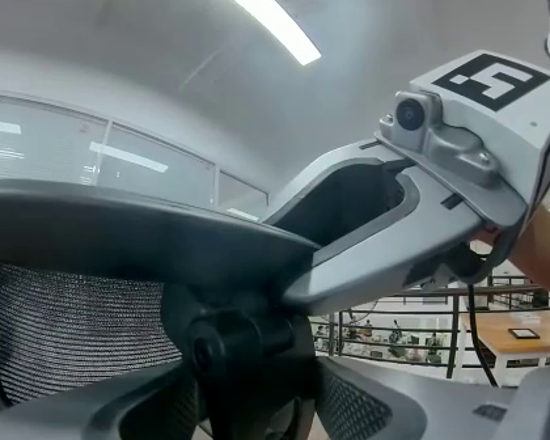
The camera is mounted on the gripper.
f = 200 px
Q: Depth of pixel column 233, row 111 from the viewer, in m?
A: 2.36
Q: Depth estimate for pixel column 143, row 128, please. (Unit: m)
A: 1.42
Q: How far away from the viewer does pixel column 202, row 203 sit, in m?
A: 1.81
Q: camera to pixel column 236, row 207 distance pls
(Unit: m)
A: 2.23
